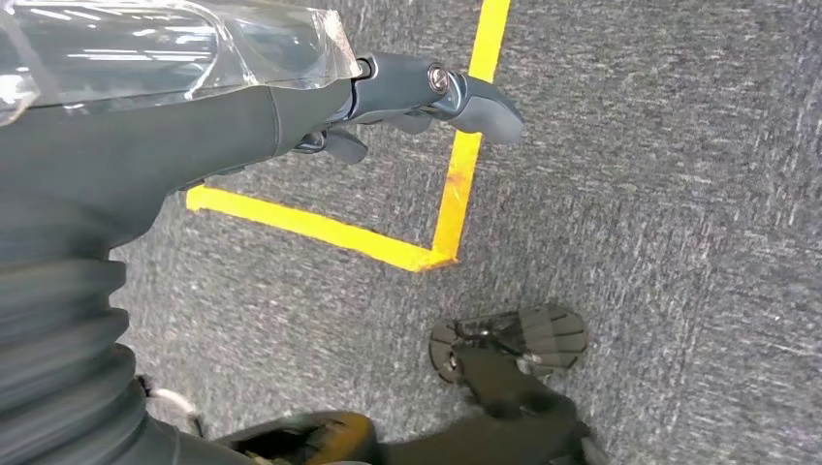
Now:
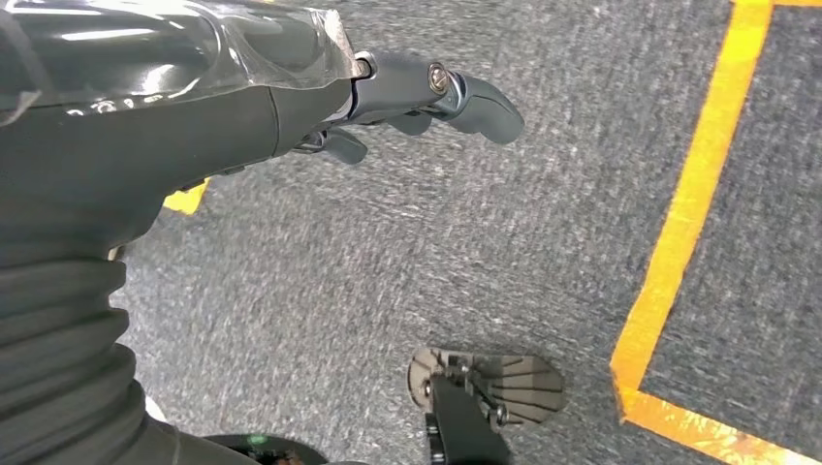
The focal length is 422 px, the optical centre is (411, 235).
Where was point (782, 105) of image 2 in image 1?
out of view
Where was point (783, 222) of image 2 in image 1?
out of view
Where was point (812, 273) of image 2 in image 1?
out of view
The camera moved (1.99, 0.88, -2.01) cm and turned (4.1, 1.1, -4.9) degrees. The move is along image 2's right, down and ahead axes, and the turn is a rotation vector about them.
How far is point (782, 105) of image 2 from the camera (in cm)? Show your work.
In image 1: out of view, so can't triangulate
Depth by eye: about 37.5 cm
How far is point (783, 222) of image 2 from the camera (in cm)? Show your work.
In image 1: out of view, so can't triangulate
Depth by eye: about 37.3 cm
